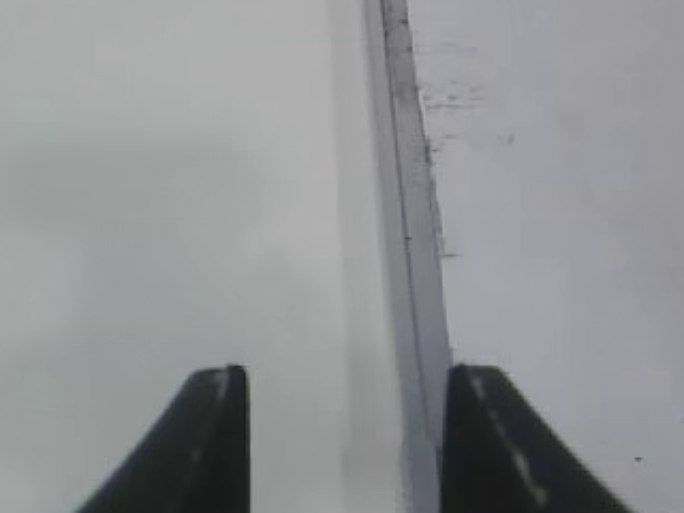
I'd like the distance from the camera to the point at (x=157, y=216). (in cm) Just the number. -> 38.6
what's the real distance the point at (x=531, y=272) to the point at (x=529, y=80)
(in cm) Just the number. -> 9.1
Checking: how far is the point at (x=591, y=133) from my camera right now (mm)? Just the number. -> 398
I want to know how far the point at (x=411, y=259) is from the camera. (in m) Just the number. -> 0.370
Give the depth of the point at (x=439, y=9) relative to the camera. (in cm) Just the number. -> 43.8
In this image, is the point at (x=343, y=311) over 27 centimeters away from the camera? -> yes
